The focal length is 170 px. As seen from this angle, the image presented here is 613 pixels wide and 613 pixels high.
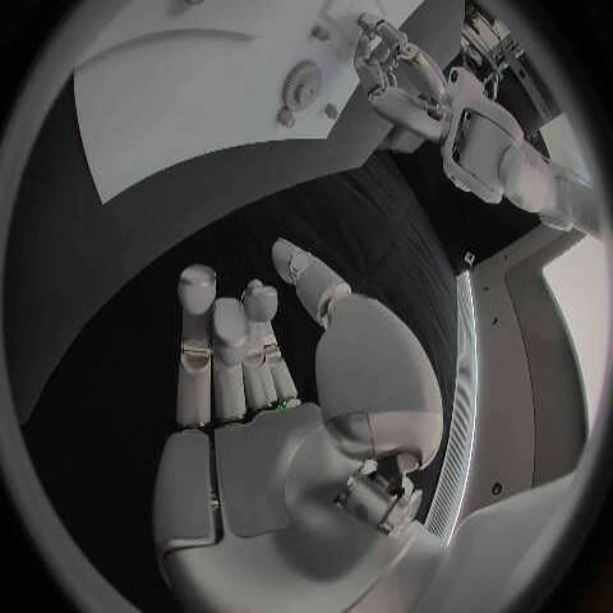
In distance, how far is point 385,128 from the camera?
1.573 ft

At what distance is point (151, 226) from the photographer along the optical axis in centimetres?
16.9

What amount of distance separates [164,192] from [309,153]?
315 mm

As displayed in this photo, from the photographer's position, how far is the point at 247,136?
18.1 cm

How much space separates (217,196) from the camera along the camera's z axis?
239 mm

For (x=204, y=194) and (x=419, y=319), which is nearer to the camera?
(x=204, y=194)

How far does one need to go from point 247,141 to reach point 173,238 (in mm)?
163

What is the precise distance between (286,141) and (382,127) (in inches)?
18.87

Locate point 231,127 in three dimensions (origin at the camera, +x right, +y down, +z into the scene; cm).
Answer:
(-8.2, -17.1, 15.3)

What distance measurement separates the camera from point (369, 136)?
0.465 meters

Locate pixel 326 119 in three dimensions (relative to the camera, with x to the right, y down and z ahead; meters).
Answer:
(0.049, -0.288, 0.255)

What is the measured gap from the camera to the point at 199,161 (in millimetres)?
162

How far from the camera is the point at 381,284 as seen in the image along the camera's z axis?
1.181m

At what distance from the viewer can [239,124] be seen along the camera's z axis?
15.7cm

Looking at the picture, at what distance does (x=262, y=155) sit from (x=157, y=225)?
0.184m

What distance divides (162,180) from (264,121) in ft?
0.472

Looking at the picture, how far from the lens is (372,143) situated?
21.10 inches

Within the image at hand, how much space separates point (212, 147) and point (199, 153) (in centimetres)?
1.7

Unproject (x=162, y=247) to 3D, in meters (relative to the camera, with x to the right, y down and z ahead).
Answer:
(-0.216, -0.075, 0.214)
